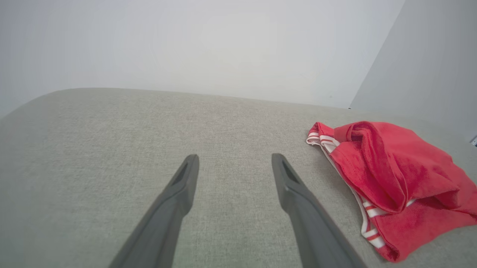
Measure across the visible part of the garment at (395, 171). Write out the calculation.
True span ≈ 14.4 cm
Opposite edges: (365, 120), (435, 237)
Span in pixels = √((435 - 365)² + (237 - 120)²) = 136 px
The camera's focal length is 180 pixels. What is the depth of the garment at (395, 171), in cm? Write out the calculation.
Depth = focal length × true span / span in pixels = 180 × 14.4 / 136 = 19.1 cm
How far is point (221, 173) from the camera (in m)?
0.22
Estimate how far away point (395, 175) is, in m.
0.18
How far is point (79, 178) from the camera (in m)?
0.20
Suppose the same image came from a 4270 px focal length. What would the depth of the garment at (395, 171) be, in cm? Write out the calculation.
Depth = focal length × true span / span in pixels = 4270 × 14.4 / 136 = 452.1 cm
